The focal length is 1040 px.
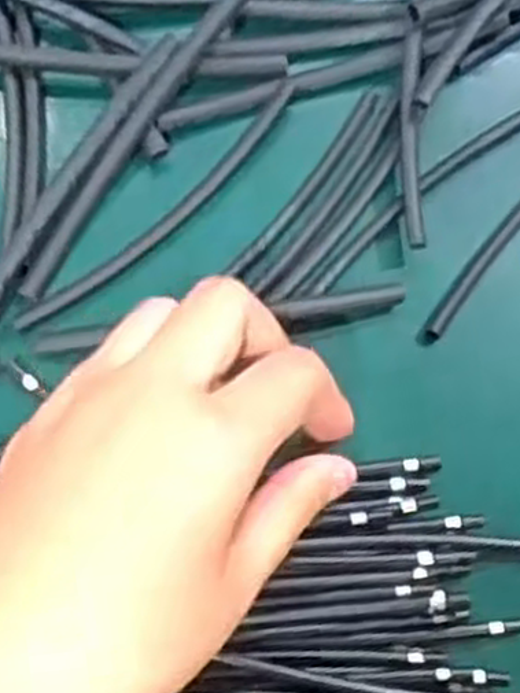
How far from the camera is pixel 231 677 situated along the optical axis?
0.953 feet

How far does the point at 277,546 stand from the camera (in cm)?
28.3

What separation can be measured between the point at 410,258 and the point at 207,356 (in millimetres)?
97

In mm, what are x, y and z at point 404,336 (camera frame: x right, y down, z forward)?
(47, -3, 342)

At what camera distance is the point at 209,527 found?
251mm

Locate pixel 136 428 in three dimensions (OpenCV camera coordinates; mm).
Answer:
(-30, 20, 254)

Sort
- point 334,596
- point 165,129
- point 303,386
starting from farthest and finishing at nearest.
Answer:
point 165,129, point 334,596, point 303,386

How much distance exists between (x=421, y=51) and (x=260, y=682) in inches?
7.95

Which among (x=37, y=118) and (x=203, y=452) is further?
(x=37, y=118)

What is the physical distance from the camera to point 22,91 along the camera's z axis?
0.343 m

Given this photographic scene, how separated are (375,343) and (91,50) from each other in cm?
13.0

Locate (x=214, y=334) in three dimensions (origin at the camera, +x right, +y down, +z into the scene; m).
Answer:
(-0.012, -0.003, 0.282)

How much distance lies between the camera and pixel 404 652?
0.312 m

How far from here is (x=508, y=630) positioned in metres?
0.318

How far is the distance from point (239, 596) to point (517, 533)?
0.357 ft

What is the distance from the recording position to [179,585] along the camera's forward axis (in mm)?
246

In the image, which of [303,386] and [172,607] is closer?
[172,607]

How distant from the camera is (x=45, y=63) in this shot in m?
0.347

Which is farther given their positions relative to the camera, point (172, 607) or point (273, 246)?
point (273, 246)

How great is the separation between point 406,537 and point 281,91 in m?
0.147

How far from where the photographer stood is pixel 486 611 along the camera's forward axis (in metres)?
0.317

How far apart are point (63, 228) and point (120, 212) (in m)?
0.019

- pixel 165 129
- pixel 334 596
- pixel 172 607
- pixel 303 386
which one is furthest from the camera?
pixel 165 129
